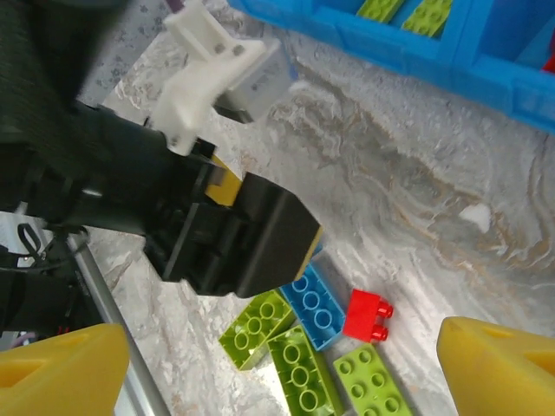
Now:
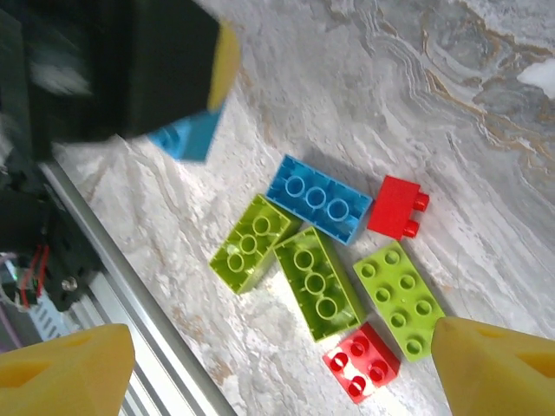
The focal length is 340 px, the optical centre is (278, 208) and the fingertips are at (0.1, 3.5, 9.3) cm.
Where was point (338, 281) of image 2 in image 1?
[319, 376]
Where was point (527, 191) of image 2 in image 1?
[473, 304]
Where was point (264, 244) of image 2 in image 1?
[267, 327]
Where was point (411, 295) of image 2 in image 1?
[381, 393]
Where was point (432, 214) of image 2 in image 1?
[399, 320]
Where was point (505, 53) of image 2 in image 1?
[448, 196]
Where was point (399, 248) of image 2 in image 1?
[371, 348]
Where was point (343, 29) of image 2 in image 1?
[331, 168]
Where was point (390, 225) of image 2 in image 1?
[360, 330]
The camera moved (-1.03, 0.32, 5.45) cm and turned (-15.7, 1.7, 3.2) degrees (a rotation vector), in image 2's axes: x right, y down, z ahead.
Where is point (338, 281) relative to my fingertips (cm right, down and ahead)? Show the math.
Match in image 1: (319, 376)
Lens distortion: small
Without the rotation = (319, 376) rotated by (15.7, -1.7, -3.2) degrees = (312, 269)
Shift in x = 312 - 338 = -26 px
Pixels from centre = 312 - 278 = 34 px
Depth = (focal length * move right - pixels from centre * move ahead) / shift = (340 * (-1.03) - 34 * 5.45) / (-26) = (-350.2 - 185.3) / (-26) = -535.5 / (-26) = 20.6 cm
Right of the camera = (x - centre x) * depth / focal length = (338 - 278) * 20.6 / 340 = 3.6 cm
Down from the camera = (y - centre y) * depth / focal length = (281 - 208) * 20.6 / 340 = 4.4 cm
From the fingertips = (right, down, depth) - fingertips = (3.6, 4.4, 20.6) - (0.1, 3.5, 9.3) = (3.5, 0.9, 11.3) cm
Would closing now pinch that exact spot? no
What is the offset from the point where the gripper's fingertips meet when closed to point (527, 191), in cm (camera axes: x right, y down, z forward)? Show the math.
Match in image 1: (473, 304)
Lens distortion: small
Without the rotation = (473, 304) rotated by (15.7, -1.7, -3.2) degrees = (456, 198)
Shift in x = 456 - 527 = -71 px
Pixels from centre = 456 - 278 = 178 px
Depth = (focal length * move right - pixels from centre * move ahead) / shift = (340 * (-1.03) - 178 * 5.45) / (-71) = (-350.2 - 970.1) / (-71) = -1320.3 / (-71) = 18.6 cm
Right of the camera: about 13.8 cm
Down from the camera: about -1.0 cm
From the fingertips = (right, down, depth) - fingertips = (13.8, -1.0, 18.6) - (0.1, 3.5, 9.3) = (13.7, -4.5, 9.3) cm
Would closing now pinch that exact spot? no
